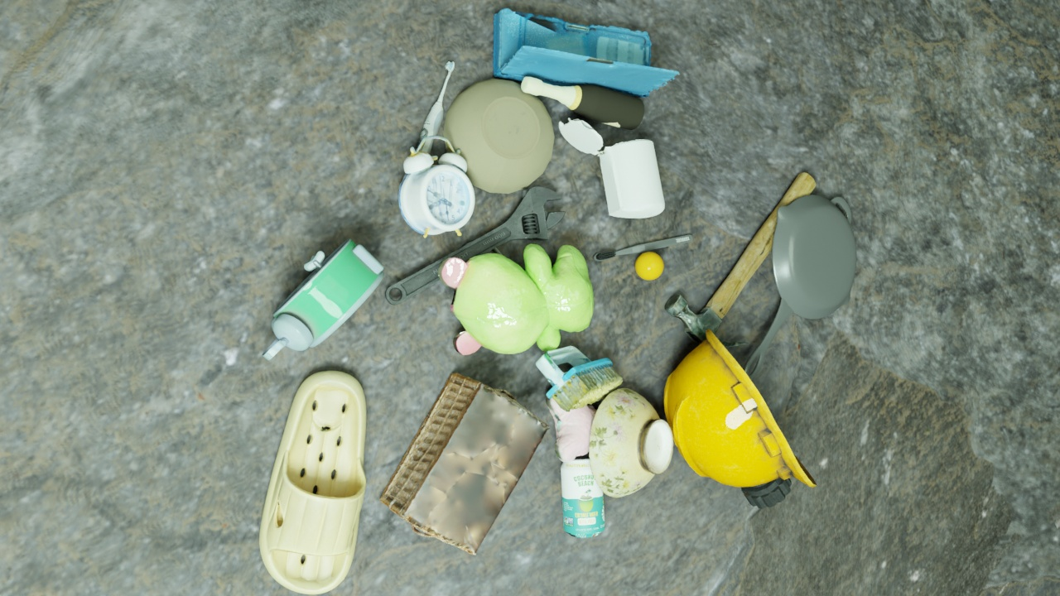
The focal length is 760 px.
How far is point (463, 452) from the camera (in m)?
0.86
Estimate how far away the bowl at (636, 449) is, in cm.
100.7
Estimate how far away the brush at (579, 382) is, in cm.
99.8
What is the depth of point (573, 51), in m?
0.96
